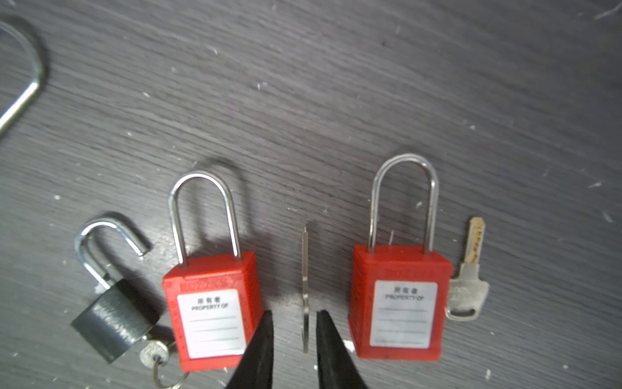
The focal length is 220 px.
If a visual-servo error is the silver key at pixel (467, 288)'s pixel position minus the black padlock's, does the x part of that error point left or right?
right
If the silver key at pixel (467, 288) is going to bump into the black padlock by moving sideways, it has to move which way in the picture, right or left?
left
